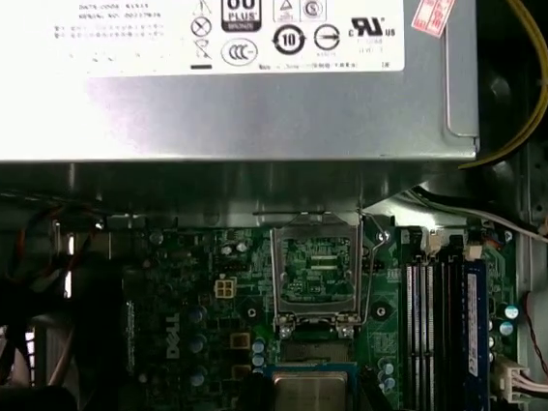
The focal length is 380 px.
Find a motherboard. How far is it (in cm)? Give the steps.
Location: (300, 305)
Edge pixels: (127, 349), (514, 333)
Size in pixels = √((514 - 127)² + (349 - 333)²) = 387 px
Actual size ≈ 22.4 cm
Depth = focal length × actual size / size in pixels = 380 × 22.4 / 387 = 22.0 cm
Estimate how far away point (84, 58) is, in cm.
8.3
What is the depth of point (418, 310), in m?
0.221
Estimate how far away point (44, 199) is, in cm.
14.5
